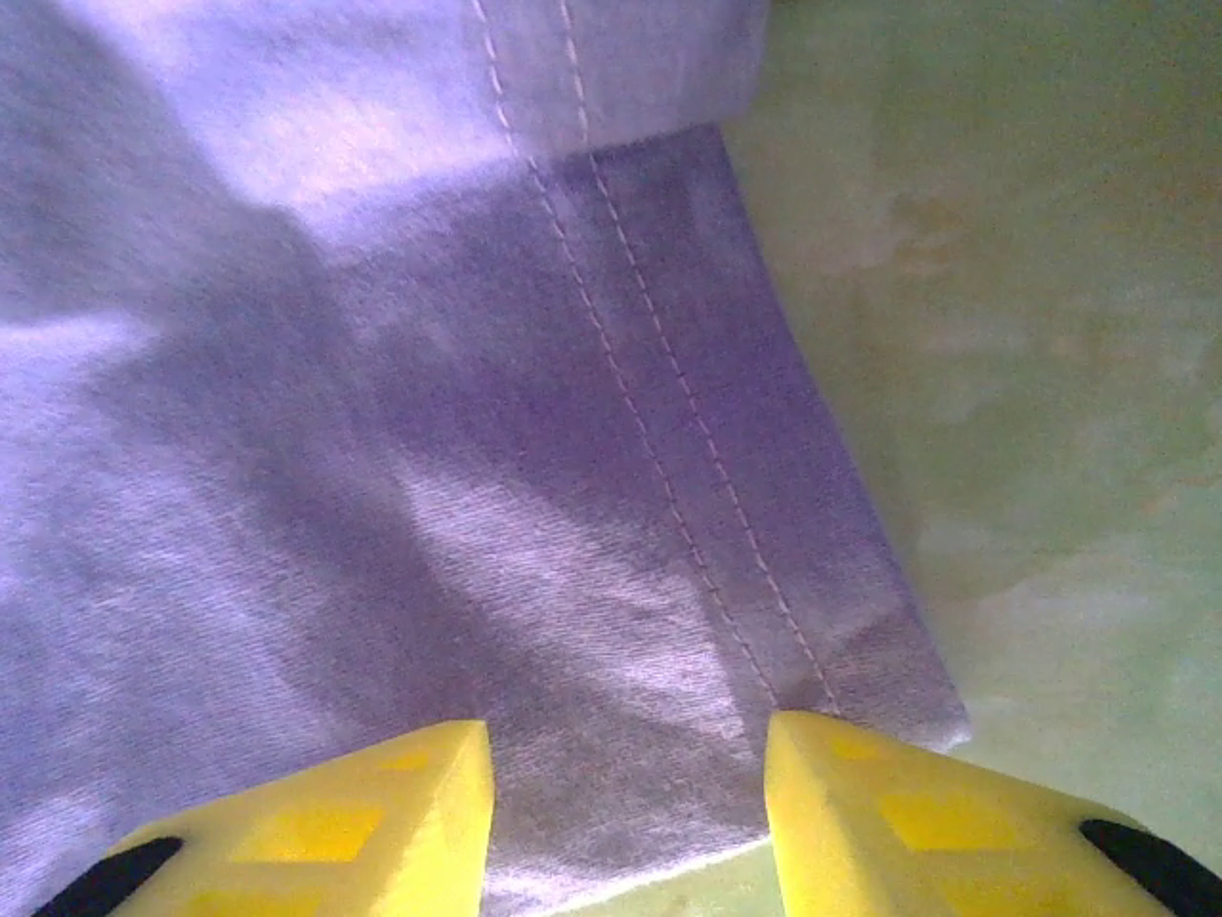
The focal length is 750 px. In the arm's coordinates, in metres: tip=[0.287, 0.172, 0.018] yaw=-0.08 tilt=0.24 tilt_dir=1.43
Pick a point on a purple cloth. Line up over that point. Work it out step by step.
Purple cloth: pixel (392, 449)
Spot straight below the gripper: (629, 722)
Gap right in the image ≈ -0.028 m
Gap up in the image ≈ 0.038 m
Image right, in the arm's axes = (cos(yaw), sin(yaw)) = (cos(-0.08), sin(-0.08)) = (0.997, -0.080)
Image up, in the arm's axes = (-sin(yaw), cos(yaw)) = (0.080, 0.997)
Move = gap right * image right + gap up * image up = -0.028 * (0.997, -0.080) + 0.038 * (0.080, 0.997) = (-0.025, 0.040) m
New position = tip + move = (0.287, 0.172) + (-0.025, 0.040) = (0.262, 0.212) m
Length of the move = sqrt((-0.025)^2 + 0.040^2) = 0.047 m
Lined up before moving (within 0.02 m)? 0.047 >= 0.02, so no
